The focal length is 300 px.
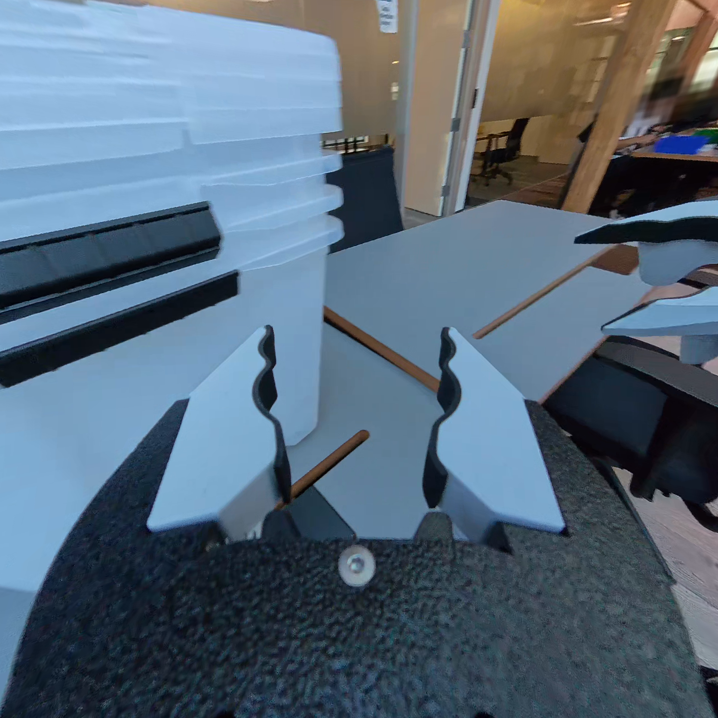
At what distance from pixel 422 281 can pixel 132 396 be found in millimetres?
738

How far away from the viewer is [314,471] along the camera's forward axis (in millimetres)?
435

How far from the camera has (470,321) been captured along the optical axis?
672 millimetres

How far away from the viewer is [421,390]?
554 millimetres

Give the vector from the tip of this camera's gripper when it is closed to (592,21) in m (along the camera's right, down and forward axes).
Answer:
(3.027, -4.355, 3.752)

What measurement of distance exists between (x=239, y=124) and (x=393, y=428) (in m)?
0.419

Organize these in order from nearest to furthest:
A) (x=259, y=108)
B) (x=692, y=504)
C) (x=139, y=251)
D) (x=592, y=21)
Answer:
(x=139, y=251)
(x=259, y=108)
(x=692, y=504)
(x=592, y=21)

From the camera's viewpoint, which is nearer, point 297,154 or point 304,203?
point 297,154

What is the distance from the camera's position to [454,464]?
0.234 feet

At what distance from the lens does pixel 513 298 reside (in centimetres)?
74.3

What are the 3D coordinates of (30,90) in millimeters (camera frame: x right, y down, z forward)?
(-136, -111, 124)

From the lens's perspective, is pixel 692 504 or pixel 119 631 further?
pixel 692 504

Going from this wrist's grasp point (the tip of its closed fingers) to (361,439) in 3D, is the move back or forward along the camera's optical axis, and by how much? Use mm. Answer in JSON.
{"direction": "forward", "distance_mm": 325}

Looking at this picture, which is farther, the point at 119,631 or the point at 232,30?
the point at 232,30

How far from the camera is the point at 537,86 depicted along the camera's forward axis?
3.776 meters

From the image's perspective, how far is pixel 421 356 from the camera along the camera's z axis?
1.912ft

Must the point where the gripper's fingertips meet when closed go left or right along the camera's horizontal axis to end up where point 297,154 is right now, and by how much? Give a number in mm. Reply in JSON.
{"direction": "left", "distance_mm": 46}

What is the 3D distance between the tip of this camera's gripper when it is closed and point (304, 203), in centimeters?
15.1

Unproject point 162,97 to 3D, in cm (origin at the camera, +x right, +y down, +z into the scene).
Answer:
(-10.0, -13.3, 15.4)

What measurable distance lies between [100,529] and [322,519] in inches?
14.45

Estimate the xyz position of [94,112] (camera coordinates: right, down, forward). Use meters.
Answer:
(-0.122, -0.114, 0.139)

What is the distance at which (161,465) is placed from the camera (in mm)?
71

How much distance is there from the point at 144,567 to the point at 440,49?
440.4cm

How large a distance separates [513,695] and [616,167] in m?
4.376

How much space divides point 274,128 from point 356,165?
112.8 centimetres

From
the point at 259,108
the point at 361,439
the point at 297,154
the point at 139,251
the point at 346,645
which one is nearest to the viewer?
the point at 346,645

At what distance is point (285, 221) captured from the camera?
234mm
